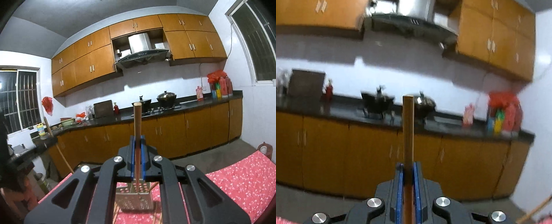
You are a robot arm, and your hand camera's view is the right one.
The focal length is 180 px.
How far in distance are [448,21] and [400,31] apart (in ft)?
2.051

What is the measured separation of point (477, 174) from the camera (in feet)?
5.241

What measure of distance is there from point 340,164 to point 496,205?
1.679m

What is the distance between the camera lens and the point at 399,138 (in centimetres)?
136.8

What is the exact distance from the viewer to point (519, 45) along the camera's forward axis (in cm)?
173.8

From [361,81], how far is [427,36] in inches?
31.99

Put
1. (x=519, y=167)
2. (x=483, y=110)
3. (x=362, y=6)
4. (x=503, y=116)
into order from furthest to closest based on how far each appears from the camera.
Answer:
(x=483, y=110), (x=503, y=116), (x=519, y=167), (x=362, y=6)

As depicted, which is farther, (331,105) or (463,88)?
(463,88)

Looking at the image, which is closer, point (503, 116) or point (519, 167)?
point (519, 167)

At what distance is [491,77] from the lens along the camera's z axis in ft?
6.939

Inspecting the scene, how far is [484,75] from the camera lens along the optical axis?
209.1 centimetres

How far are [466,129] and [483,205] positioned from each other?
2.858ft

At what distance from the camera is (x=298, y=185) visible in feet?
4.057

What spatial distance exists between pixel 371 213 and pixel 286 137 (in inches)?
58.51

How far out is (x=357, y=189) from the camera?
1.355 metres

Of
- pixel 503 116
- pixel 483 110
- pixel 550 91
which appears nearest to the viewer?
pixel 550 91

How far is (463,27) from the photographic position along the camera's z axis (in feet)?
5.139

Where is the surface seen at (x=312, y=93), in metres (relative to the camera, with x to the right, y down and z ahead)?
(-1.035, -0.208, 1.627)

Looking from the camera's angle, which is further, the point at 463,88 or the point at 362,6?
the point at 463,88

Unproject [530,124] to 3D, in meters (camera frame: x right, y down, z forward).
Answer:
(1.398, 0.134, 1.811)

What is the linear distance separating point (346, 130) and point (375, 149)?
0.266 m

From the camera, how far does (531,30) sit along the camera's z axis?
5.778 ft

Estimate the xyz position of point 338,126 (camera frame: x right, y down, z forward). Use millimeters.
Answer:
(-557, 100, 1249)
